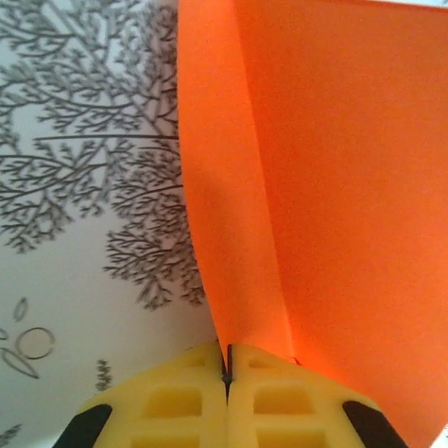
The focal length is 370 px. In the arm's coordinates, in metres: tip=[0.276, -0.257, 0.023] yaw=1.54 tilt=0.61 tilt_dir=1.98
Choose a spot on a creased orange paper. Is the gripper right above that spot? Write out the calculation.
Creased orange paper: pixel (350, 128)
Where the gripper would land: (207, 345)
Offset right in the image ≈ 0.019 m
Offset up in the image ≈ 0.057 m
Image right, in the arm's axes = (cos(yaw), sin(yaw)) = (cos(1.54), sin(1.54)) = (0.031, 1.000)
Image up, in the arm's axes = (-sin(yaw), cos(yaw)) = (-1.000, 0.031)
Move = offset right × image right + offset up × image up = 0.019 × (0.031, 1.000) + 0.057 × (-1.000, 0.031) = (-0.056, 0.021) m
New position = tip + move = (0.276, -0.257) + (-0.056, 0.021) = (0.220, -0.236) m
Distance to move = √((-0.056)² + 0.021²) = 0.060 m
Lined up (within 0.02 m)? 0.060 ≥ 0.02, so no
